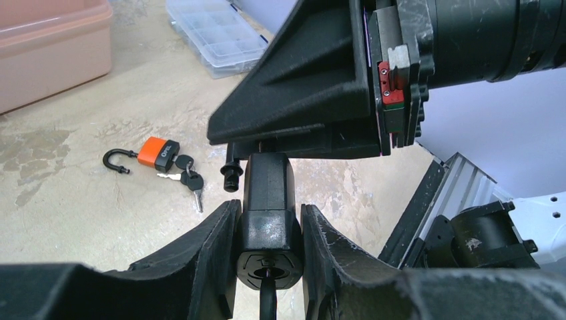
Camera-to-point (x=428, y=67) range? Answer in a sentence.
The distance between the camera and point (x=428, y=67) comes out to 4.1 inches.
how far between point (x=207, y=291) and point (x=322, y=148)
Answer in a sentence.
The distance of point (x=207, y=291) from point (x=322, y=148) is about 3.6 inches.
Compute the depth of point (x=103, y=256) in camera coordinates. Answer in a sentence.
Point (x=103, y=256) has a depth from the camera of 12.5 inches.
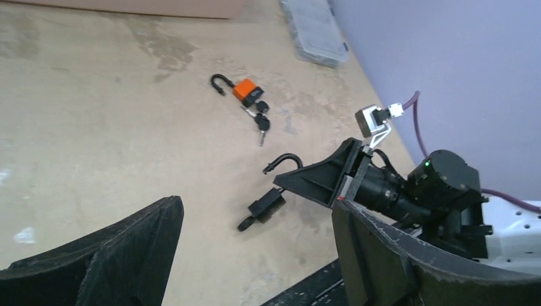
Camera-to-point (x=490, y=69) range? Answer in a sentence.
The distance between the camera and point (x=490, y=69) comes out to 25.1 inches.
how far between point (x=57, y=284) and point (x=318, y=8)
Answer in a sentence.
The distance of point (x=57, y=284) from point (x=318, y=8) is about 32.0 inches.
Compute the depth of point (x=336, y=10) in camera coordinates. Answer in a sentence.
Point (x=336, y=10) has a depth from the camera of 36.4 inches.
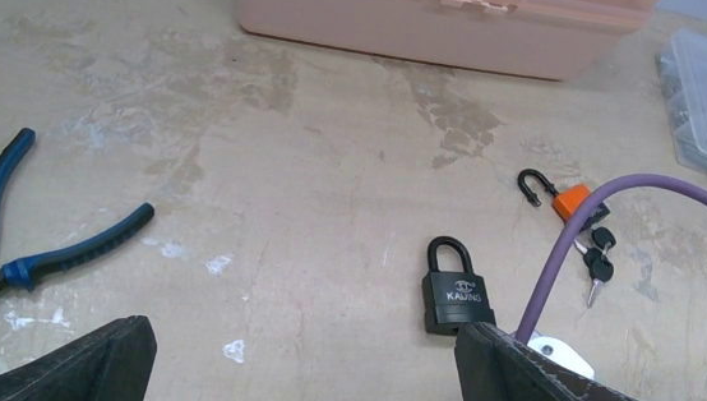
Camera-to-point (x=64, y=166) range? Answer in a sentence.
The distance between the camera and point (x=64, y=166) comes out to 16.4 inches.
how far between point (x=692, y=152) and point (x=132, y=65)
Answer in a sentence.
The distance of point (x=692, y=152) from point (x=132, y=65) is about 24.8 inches.
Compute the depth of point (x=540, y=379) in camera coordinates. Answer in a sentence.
Point (x=540, y=379) has a depth from the camera of 3.8 inches.
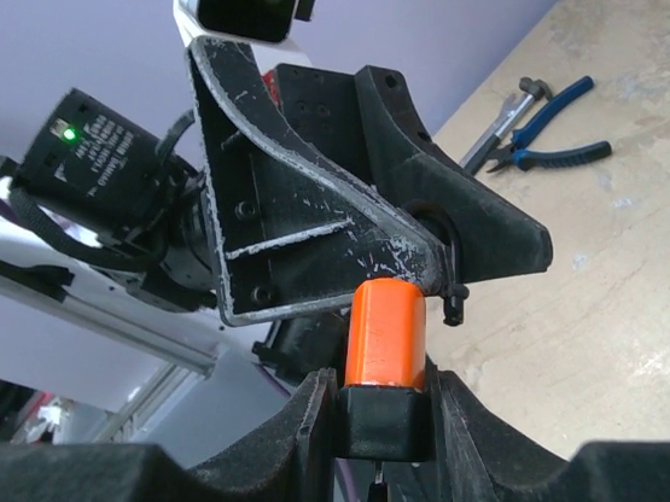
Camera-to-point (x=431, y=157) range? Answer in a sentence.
The distance between the camera and point (x=431, y=157) comes out to 7.8 inches.
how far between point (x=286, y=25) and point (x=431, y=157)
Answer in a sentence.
The distance of point (x=286, y=25) from point (x=431, y=157) is about 3.6 inches.
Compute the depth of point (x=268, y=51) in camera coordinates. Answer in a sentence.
Point (x=268, y=51) has a depth from the camera of 9.2 inches.
